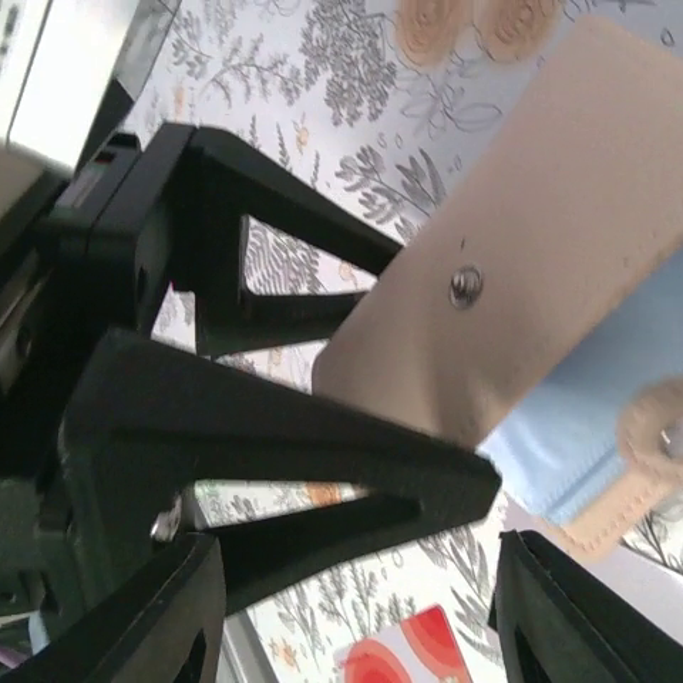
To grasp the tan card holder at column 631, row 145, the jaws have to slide right.
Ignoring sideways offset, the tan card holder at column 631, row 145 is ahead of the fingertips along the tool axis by 36 millimetres.
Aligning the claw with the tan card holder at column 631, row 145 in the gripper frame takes 43 millimetres to the right and 58 millimetres up.
